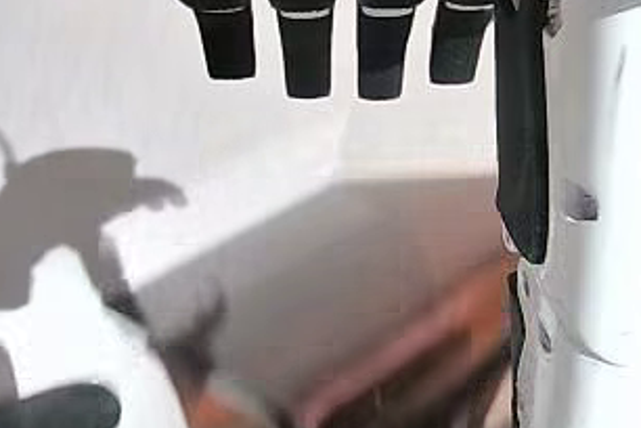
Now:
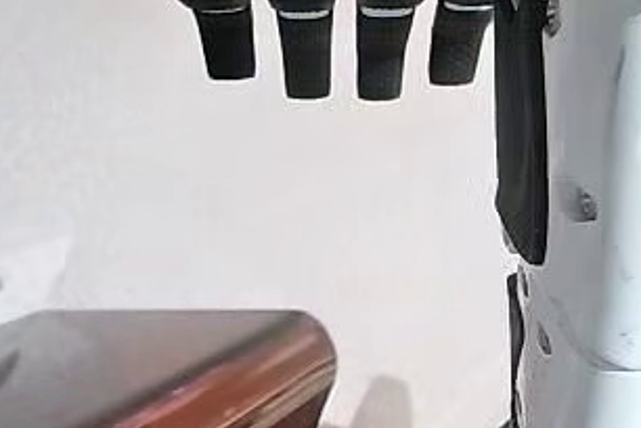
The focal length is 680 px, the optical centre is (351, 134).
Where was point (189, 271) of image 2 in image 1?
[470, 120]
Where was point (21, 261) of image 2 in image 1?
[330, 128]
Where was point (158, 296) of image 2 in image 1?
[446, 146]
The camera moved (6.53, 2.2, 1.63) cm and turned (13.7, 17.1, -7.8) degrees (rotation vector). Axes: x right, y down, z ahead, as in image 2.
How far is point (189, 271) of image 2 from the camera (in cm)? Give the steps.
In image 1: (470, 120)
Lens distortion: small
Without the rotation = (470, 120) rotated by (-13.7, -17.1, 7.8) degrees = (255, 288)
Disparity in x = 255 - 189 = 66 px
Pixels from centre = 255 - 351 = -96 px
Depth = (focal length · move right - pixels from centre · move ahead) / disparity = (680 · 6.53 - (-96) · 1.63) / 66 = (4440.4 - (-156.48)) / 66 = 4596.88 / 66 = 69.6 cm
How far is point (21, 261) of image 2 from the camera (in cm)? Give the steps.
In image 1: (330, 128)
Lens distortion: small
Without the rotation = (330, 128) rotated by (-13.7, -17.1, 7.8) degrees = (104, 281)
Disparity in x = 104 - 21 = 83 px
Pixels from centre = 104 - 351 = -247 px
Depth = (focal length · move right - pixels from centre · move ahead) / disparity = (680 · 6.53 - (-247) · 1.63) / 83 = (4440.4 - (-402.61)) / 83 = 4843.01 / 83 = 58.3 cm
